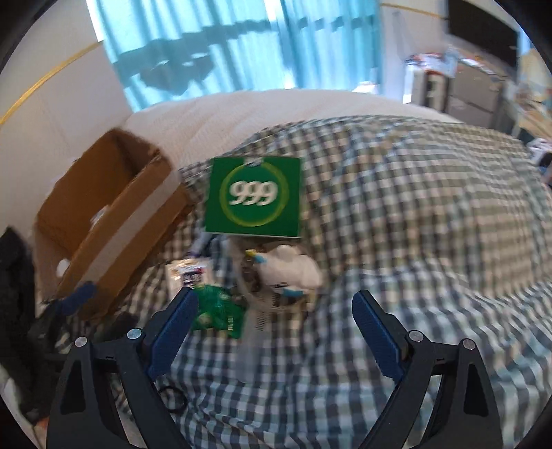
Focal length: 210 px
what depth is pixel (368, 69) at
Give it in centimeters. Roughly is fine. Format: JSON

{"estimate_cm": 130}

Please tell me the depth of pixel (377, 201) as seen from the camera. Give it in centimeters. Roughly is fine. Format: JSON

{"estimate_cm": 20}

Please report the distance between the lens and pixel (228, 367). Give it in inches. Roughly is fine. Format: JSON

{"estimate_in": 8}

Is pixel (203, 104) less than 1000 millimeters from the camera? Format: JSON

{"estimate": true}

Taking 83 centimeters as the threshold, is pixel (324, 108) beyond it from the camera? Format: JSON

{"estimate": false}

